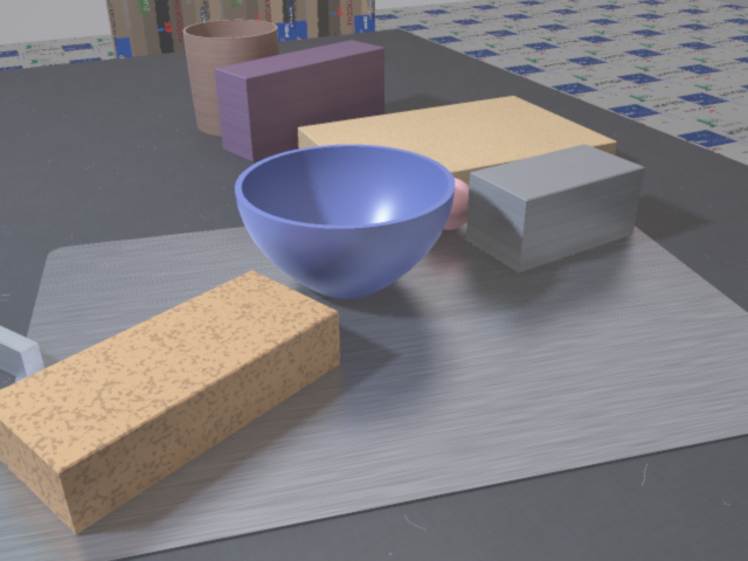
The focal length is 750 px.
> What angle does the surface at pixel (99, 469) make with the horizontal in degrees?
90
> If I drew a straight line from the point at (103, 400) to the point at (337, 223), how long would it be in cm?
22.2
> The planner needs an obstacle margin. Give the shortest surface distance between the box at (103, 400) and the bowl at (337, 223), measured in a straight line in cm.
1.3
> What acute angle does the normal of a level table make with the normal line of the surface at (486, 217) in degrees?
90
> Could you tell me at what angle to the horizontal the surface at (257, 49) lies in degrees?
90
